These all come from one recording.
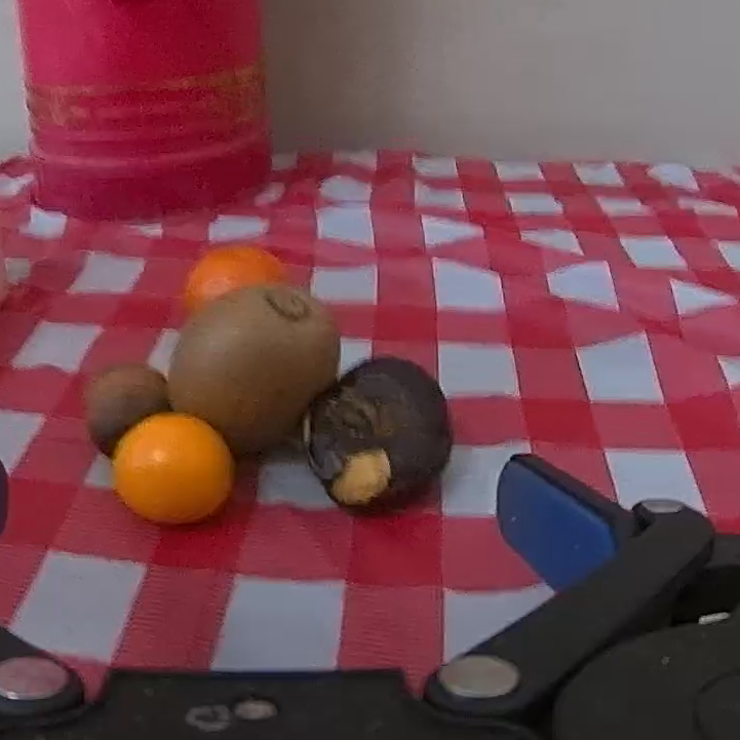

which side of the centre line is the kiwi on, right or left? Left.
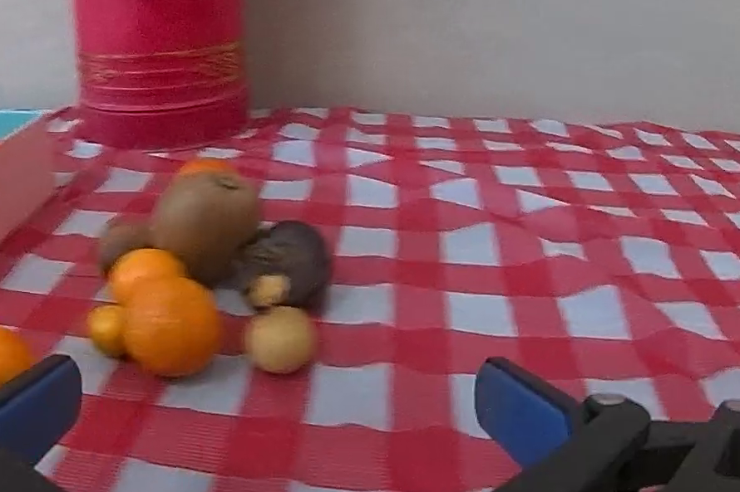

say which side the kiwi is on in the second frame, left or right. Left.
